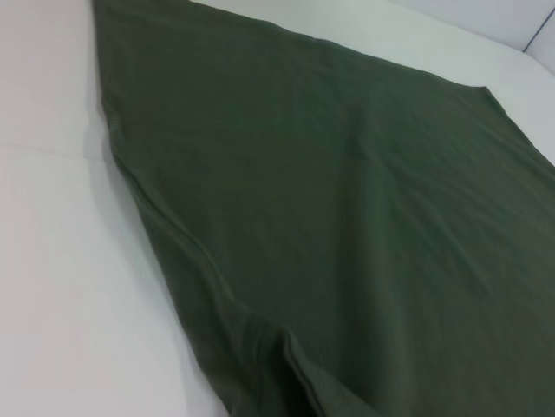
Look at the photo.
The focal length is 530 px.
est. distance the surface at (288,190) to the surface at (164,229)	4.2 inches
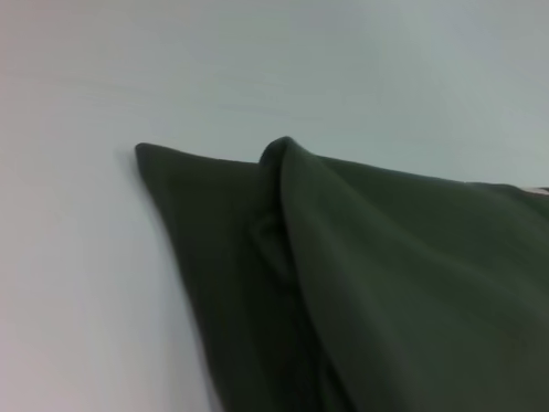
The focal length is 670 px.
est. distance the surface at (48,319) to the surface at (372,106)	12.4 inches
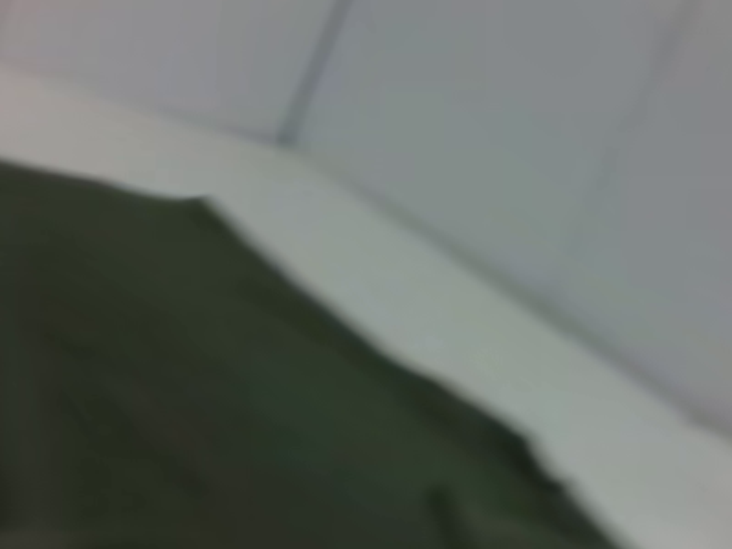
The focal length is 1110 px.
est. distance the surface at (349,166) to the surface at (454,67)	6.4 inches
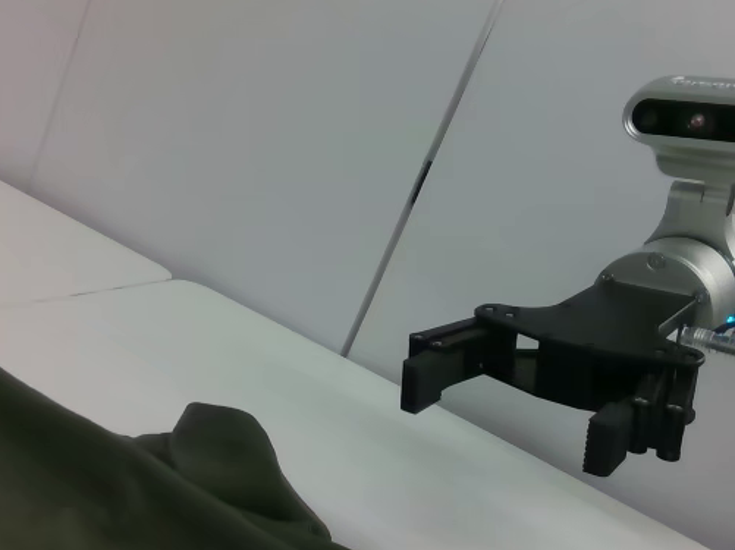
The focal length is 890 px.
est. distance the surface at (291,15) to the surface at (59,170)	11.7 inches
